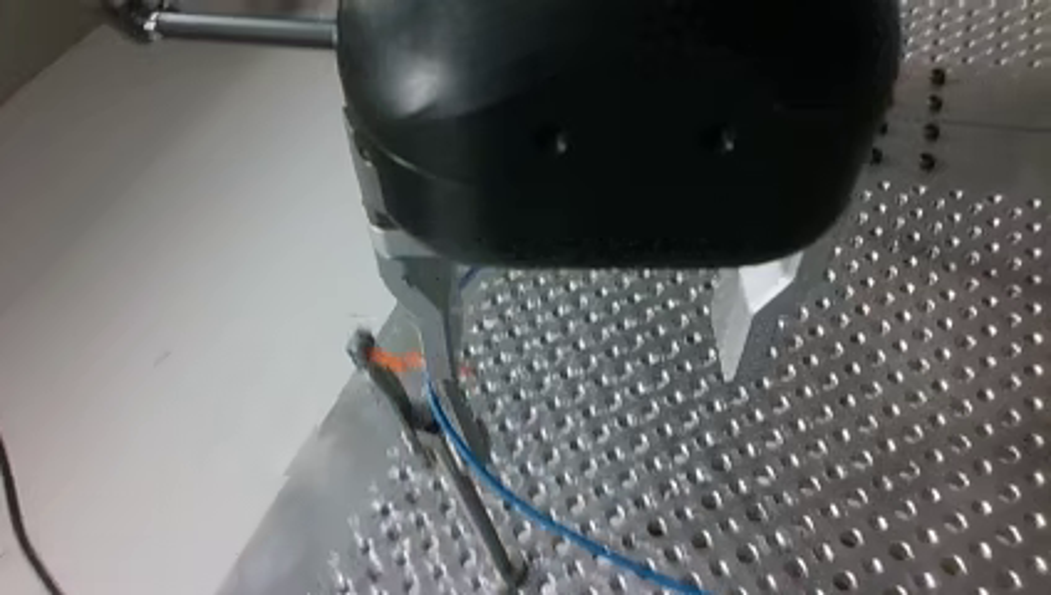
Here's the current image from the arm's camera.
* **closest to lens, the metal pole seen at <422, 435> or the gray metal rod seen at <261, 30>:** The metal pole
